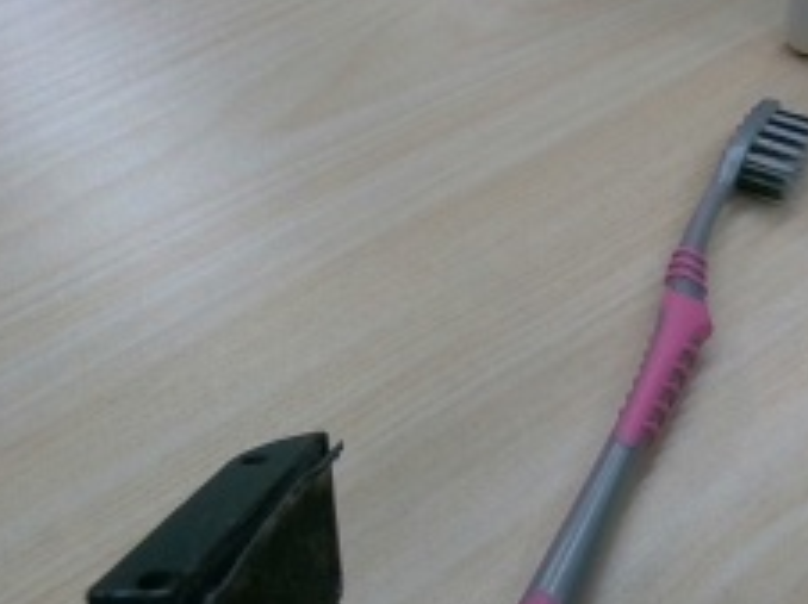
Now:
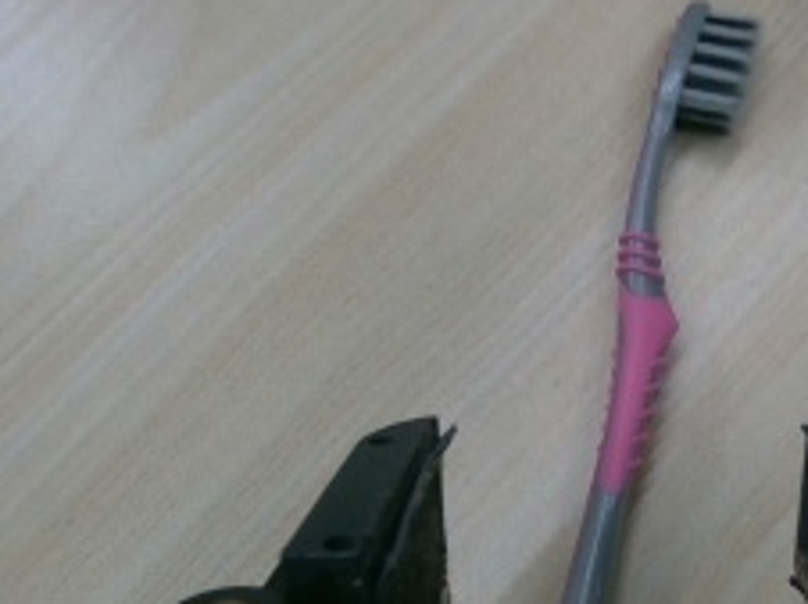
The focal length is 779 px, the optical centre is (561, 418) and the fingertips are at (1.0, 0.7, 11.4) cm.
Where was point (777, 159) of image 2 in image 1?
out of view
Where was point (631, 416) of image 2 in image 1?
[656, 383]
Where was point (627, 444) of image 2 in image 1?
[648, 406]
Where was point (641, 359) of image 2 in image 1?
[676, 341]
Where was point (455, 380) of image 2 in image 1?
[497, 348]
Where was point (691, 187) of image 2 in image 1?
[743, 236]
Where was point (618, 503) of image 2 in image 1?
[632, 456]
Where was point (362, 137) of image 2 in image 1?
[464, 156]
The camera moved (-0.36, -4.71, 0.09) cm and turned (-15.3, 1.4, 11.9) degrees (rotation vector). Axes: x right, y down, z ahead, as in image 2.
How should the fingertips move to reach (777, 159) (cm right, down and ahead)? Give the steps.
Match in image 1: out of view, so can't triangulate
Depth by eye ≈ 16.0 cm
Right of the camera = (x - centre x) * depth / focal length = (777 - 561) * 16.0 / 779 = 4.4 cm
Down from the camera = (y - centre y) * depth / focal length = (159 - 418) * 16.0 / 779 = -5.3 cm
Offset = (right, down, depth) - fingertips = (4.4, -5.3, 16.0) - (1.0, 0.7, 11.4) = (3.4, -6.0, 4.6) cm
Between the fingers? no
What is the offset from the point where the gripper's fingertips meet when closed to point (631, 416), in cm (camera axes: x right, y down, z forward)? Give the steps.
Match in image 1: (656, 383)
Lens distortion: small
Without the rotation = (656, 383) rotated by (15.3, -1.4, -11.9) degrees = (609, 150)
Shift in y = 150 - 416 = -266 px
Pixels from centre = 150 - 418 = -268 px
Depth = (focal length * move down - pixels from centre * move ahead) / shift = (779 * (-4.71) - (-268) * 0.09) / (-266) = (-3669.09 - (-24.12)) / (-266) = -3644.97 / (-266) = 13.7 cm
Right of the camera = (x - centre x) * depth / focal length = (631 - 561) * 13.7 / 779 = 1.2 cm
Down from the camera = (y - centre y) * depth / focal length = (416 - 418) * 13.7 / 779 = 0.0 cm
Offset = (right, down, depth) - fingertips = (1.2, 0.0, 13.7) - (1.0, 0.7, 11.4) = (0.2, -0.7, 2.3) cm
Between the fingers? no
